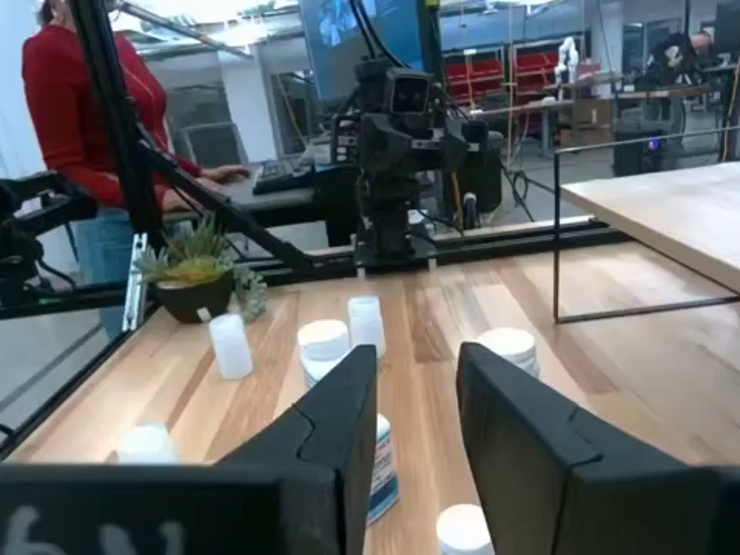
How much distance separates the camera from point (481, 33) (m)? No need to be exact. Use a full sentence. Answer: The z-distance from the camera to point (481, 33) is 3.30 meters.
For this photo, is point (640, 23) or point (546, 330) closer to the camera? Use a full sentence. Answer: Between point (640, 23) and point (546, 330), the one that comes first in depth is point (546, 330).
Along the viewing direction, how far away is point (709, 201) (m)? No need to be exact. Use a full sentence. Answer: By my estimate, point (709, 201) is 0.36 meters from the camera.
Tell me if point (483, 457) is farther away than point (179, 202). Answer: Nope.
How far is it from point (640, 23) over to point (709, 201) (m)? No need to be exact. Use a full sentence. Answer: The vector from point (640, 23) to point (709, 201) has a length of 3.64 meters.
How far off is point (137, 278) from whoever took this picture (m)? No need to be exact. Use a full sentence. Answer: From where the picture was taken, point (137, 278) is about 0.71 meters away.
Between point (179, 202) and point (481, 33), what's the distance (m)? No need to be exact. Use a full sentence. Answer: Point (179, 202) and point (481, 33) sit about 3.09 meters from each other.
